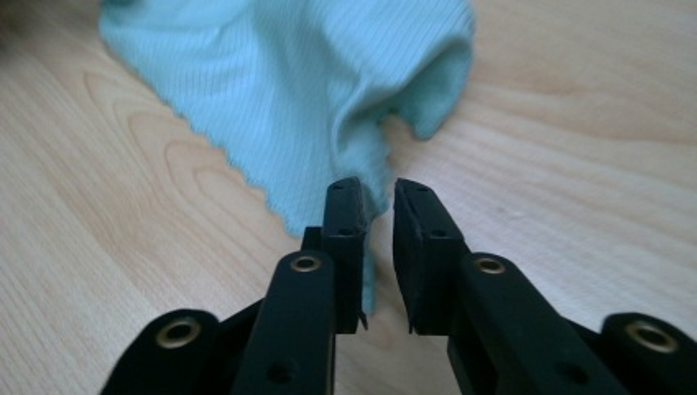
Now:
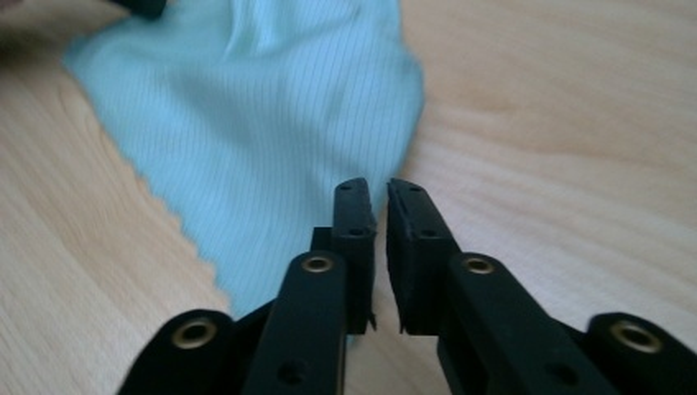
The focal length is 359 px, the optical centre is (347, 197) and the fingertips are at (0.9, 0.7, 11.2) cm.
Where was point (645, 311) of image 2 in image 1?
out of view
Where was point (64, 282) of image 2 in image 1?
[99, 280]
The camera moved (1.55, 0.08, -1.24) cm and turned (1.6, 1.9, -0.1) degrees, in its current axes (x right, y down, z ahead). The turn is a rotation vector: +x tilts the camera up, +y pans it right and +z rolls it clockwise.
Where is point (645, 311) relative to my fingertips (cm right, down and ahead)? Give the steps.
In image 1: out of view, so can't triangulate
Depth by eye ≈ 12.0 cm
Right of the camera ≈ 10.1 cm
Down from the camera ≈ 3.9 cm
From the fingertips = (right, down, depth) - fingertips = (10.1, 3.9, 12.0) - (0.9, 0.7, 11.2) = (9.2, 3.2, 0.8) cm
Is that point where the fingertips would close? no
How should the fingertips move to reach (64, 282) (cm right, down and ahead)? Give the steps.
In image 1: (99, 280)
Lens distortion: small
Without the rotation = (99, 280) rotated by (-1.6, -1.9, 0.1) degrees = (79, 292)
Shift in x = 79 - 64 = 15 px
Pixels from centre = 79 - 347 = -268 px
Depth = (focal length * move right - pixels from centre * move ahead) / shift = (359 * 1.55 - (-268) * (-1.24)) / 15 = (556.45 - 332.32) / 15 = 224.13 / 15 = 14.9 cm
Right of the camera ≈ -11.9 cm
Down from the camera ≈ 3.6 cm
From the fingertips = (right, down, depth) - fingertips = (-11.9, 3.6, 14.9) - (0.9, 0.7, 11.2) = (-12.8, 2.9, 3.7) cm
Is that point where the fingertips would close? no
